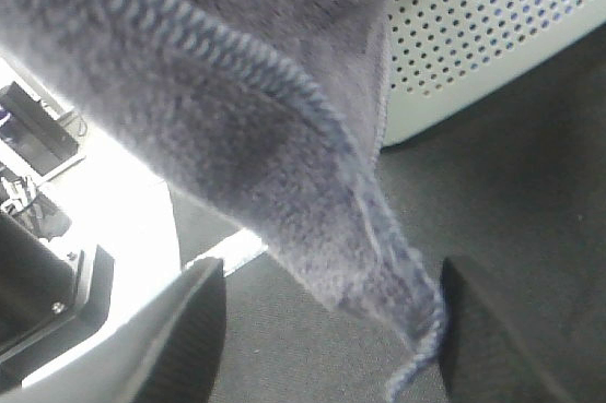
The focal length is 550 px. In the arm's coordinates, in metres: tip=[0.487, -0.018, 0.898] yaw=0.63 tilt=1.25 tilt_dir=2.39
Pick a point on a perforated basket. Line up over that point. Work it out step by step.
Perforated basket: at (505, 9)
Going straight down, the gripper lands: below the picture
Gap right in the picture ≈ 0.074 m
Gap up in the picture ≈ 0.302 m
Picture right, in the arm's axes = (cos(yaw), sin(yaw)) = (cos(0.63), sin(0.63)) = (0.808, 0.589)
Picture up, in the arm's axes = (-sin(yaw), cos(yaw)) = (-0.589, 0.808)
Move = gap right × picture right + gap up × picture up = 0.074 × (0.808, 0.589) + 0.302 × (-0.589, 0.808) = (-0.118, 0.288) m
Target = tip + move = (0.487, -0.018) + (-0.118, 0.288) = (0.369, 0.270) m
Length of the move = √((-0.118)² + 0.288²) = 0.311 m
Already lined up (within 0.02 m)? 0.311 ≥ 0.02, so no
